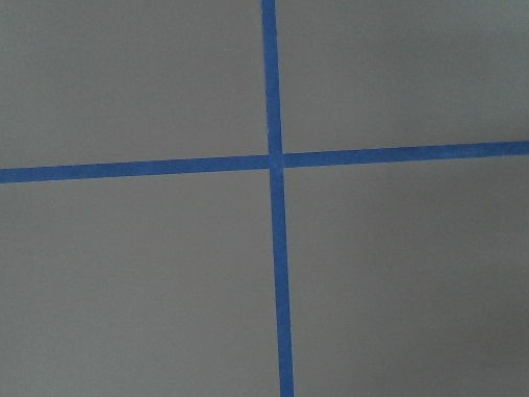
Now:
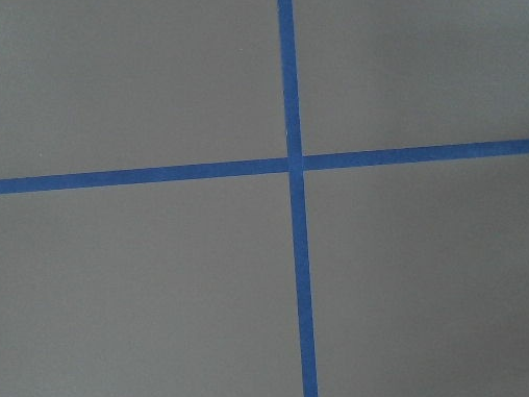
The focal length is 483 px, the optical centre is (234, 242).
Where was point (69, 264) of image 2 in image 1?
[54, 253]
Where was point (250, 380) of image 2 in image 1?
[228, 370]
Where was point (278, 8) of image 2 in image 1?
[262, 11]
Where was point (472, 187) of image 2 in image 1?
[445, 187]
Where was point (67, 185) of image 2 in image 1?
[54, 177]
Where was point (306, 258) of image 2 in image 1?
[284, 253]
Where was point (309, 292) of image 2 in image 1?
[287, 285]
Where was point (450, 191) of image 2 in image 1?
[424, 190]
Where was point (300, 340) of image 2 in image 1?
[277, 331]
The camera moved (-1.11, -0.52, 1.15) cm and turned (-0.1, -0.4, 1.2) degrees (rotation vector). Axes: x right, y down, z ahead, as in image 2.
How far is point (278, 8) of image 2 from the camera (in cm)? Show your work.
Match in image 1: (262, 11)
Lens distortion: small
Without the rotation = (262, 11) rotated by (0.1, 0.4, -1.2) degrees = (261, 9)
Shift in x = 261 − 278 = -17 px
Pixels from centre = 261 − 234 = 27 px
Depth = (focal length × move right − pixels from centre × move ahead) / shift = (483 × (-1.11) − 27 × 1.15) / (-17) = (-536.13 − 31.05) / (-17) = -567.18 / (-17) = 33.4 cm
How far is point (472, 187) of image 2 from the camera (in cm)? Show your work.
Match in image 1: (445, 187)
Lens distortion: small
Without the rotation = (445, 187) rotated by (0.1, 0.4, -1.2) degrees = (448, 182)
Shift in x = 448 − 472 = -24 px
Pixels from centre = 448 − 234 = 214 px
Depth = (focal length × move right − pixels from centre × move ahead) / shift = (483 × (-1.11) − 214 × 1.15) / (-24) = (-536.13 − 246.1) / (-24) = -782.23 / (-24) = 32.6 cm
